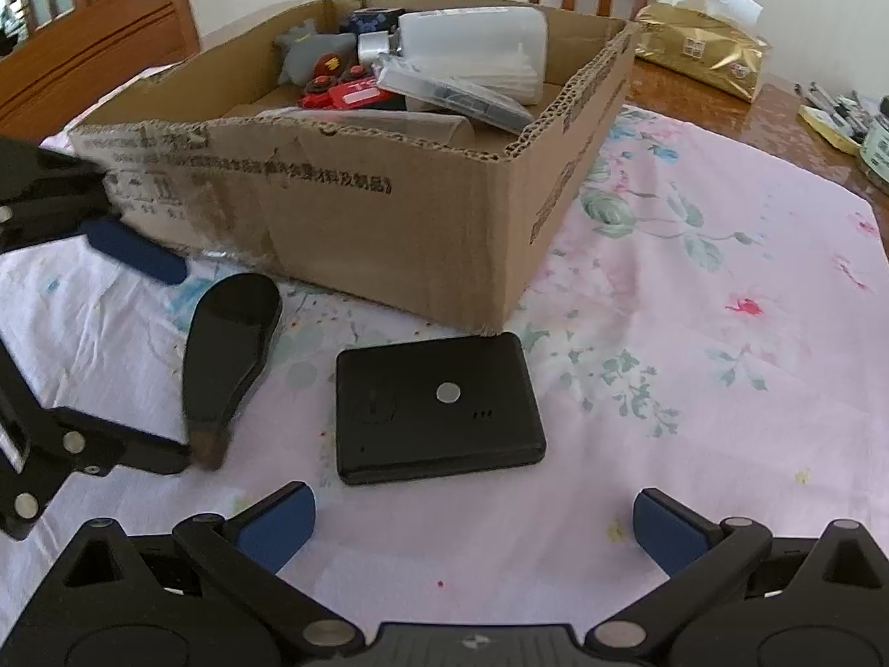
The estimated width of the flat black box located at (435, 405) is 0.066 m.
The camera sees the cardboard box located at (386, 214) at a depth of 0.146 m.
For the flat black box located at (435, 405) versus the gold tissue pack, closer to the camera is the flat black box.
